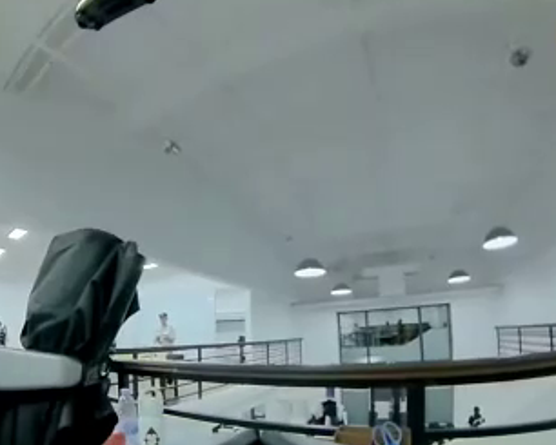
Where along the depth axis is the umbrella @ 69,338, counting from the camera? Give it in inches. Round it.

6

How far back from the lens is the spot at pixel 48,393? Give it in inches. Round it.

5

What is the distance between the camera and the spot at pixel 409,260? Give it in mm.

6204

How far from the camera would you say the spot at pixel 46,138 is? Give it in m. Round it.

2.37

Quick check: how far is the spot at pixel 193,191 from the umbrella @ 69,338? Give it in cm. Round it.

407

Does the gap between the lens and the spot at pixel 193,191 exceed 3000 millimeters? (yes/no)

yes

